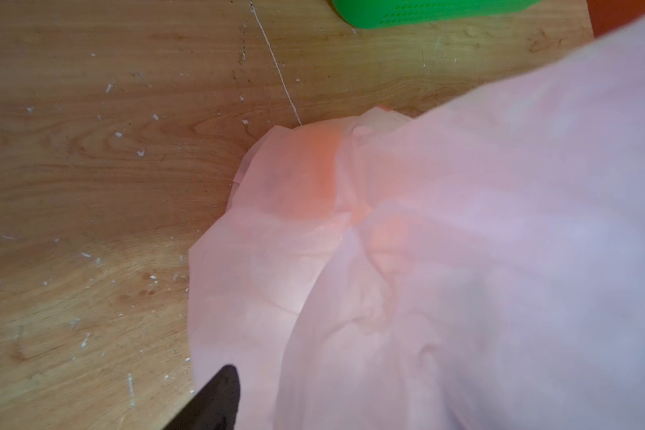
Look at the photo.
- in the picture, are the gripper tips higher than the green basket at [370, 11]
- No.
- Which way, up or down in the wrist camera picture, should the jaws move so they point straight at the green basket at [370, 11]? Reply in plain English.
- Going by the hand-eye camera, the hand must shift toward the green basket at [370, 11] up.
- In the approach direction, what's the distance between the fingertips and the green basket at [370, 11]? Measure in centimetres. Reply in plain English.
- Projected onto the approach axis, the distance from the fingertips to the green basket at [370, 11] comes to 23.7 centimetres.
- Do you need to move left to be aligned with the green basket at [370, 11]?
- no
